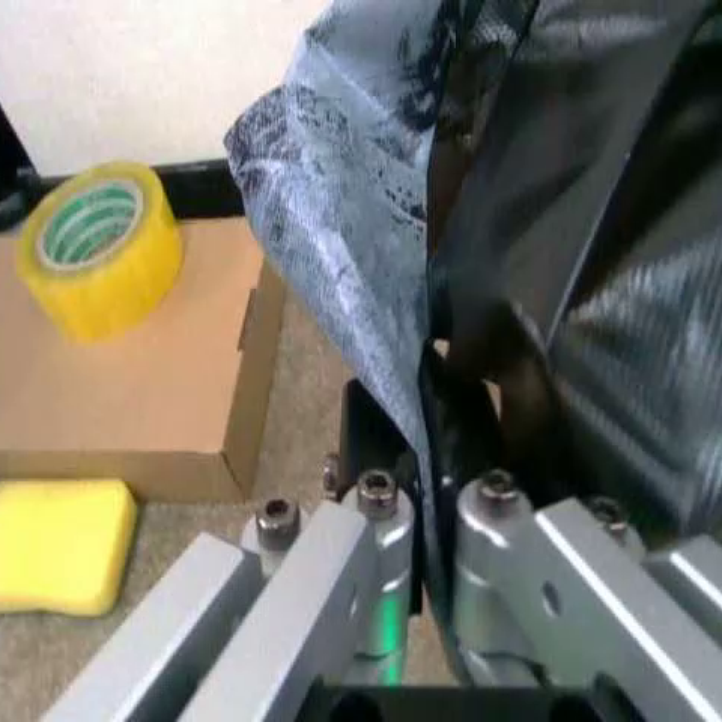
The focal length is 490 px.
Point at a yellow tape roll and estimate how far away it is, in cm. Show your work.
Position in the image: (92, 271)
Edges: (60, 187), (149, 310)
Span in the image = sqrt((149 - 60)^2 + (310 - 187)^2) = 152 px
True span ≈ 12.6 cm
Distance = focal length * true span / span in the image = 490 * 12.6 / 152 = 40.6 cm
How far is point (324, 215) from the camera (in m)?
0.127
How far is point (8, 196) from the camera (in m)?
0.612
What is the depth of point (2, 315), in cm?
45.6
